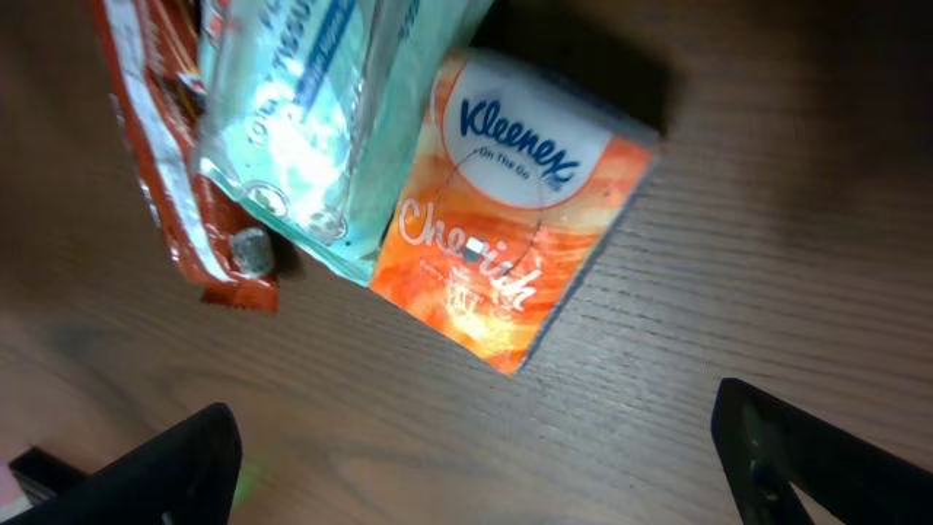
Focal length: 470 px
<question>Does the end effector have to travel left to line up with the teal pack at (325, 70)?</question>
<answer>yes</answer>
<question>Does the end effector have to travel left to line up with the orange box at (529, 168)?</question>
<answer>no</answer>
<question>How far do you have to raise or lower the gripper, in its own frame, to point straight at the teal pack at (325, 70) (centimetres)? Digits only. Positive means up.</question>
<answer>7</answer>
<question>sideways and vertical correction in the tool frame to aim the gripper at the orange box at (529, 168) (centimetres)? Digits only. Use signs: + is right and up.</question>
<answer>1, 5</answer>
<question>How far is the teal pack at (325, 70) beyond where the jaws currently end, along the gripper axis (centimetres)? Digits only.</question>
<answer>4</answer>
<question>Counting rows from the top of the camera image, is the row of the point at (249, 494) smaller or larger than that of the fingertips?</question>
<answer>larger</answer>
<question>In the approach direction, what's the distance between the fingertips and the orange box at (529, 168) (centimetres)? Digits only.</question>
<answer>3</answer>
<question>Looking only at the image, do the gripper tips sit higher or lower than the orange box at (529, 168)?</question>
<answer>lower</answer>
